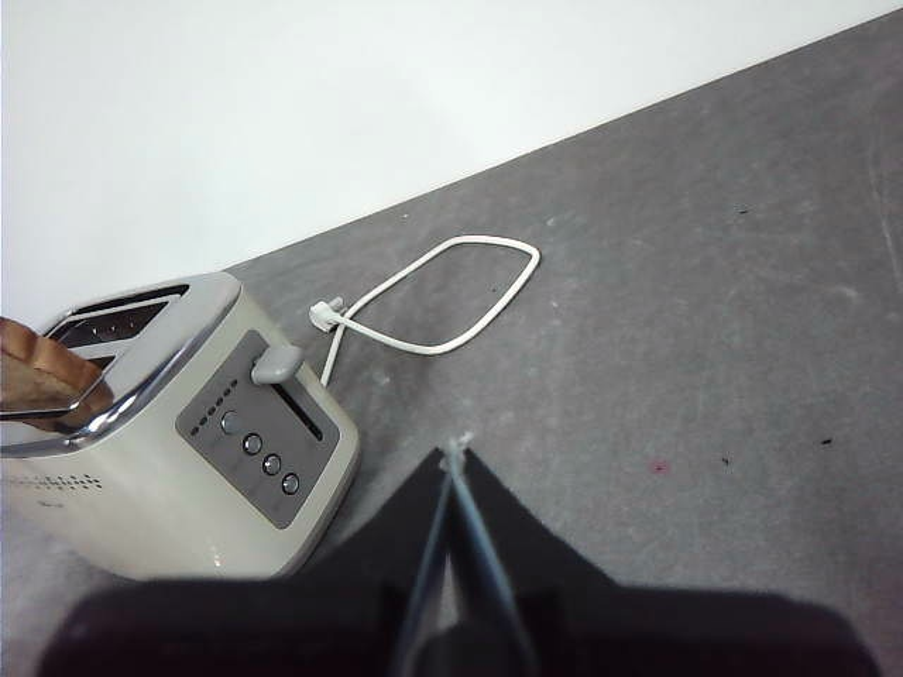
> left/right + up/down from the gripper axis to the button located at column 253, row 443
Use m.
left: 0.129; down: 0.132
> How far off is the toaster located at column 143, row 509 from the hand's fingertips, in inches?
12.0
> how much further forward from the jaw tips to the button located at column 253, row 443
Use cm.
22.8
